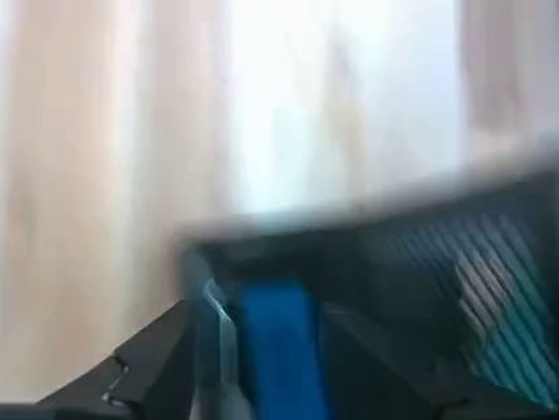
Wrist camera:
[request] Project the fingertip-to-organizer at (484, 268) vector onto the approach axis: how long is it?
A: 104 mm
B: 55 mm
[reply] B
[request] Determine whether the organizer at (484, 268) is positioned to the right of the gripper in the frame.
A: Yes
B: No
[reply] A
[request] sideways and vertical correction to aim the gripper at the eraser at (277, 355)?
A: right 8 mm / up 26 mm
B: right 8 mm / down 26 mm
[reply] B
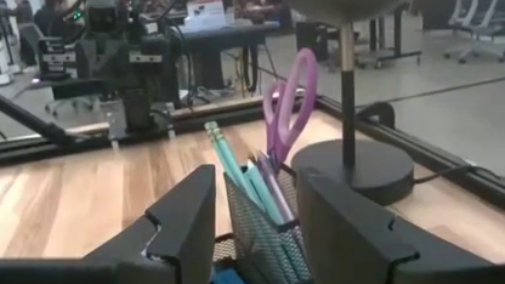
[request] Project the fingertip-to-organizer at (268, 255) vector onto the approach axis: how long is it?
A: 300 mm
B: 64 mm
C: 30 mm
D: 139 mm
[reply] D
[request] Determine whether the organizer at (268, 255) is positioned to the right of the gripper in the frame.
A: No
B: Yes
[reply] B
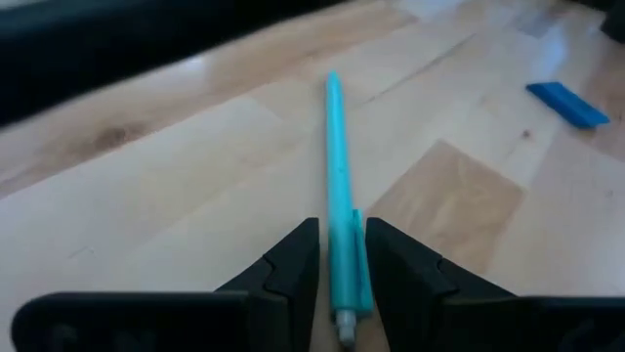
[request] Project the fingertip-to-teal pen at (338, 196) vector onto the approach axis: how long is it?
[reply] 5 mm.
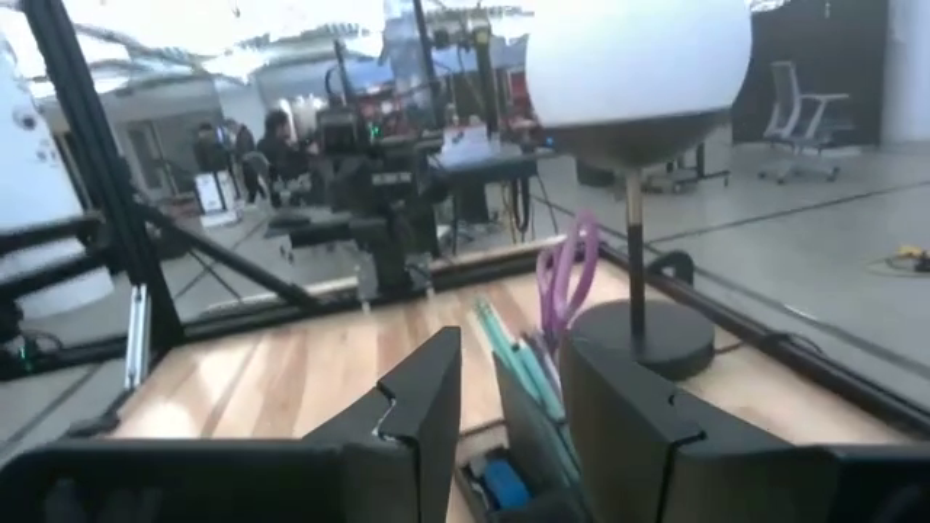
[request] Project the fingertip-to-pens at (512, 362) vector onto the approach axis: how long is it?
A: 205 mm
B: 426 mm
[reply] A
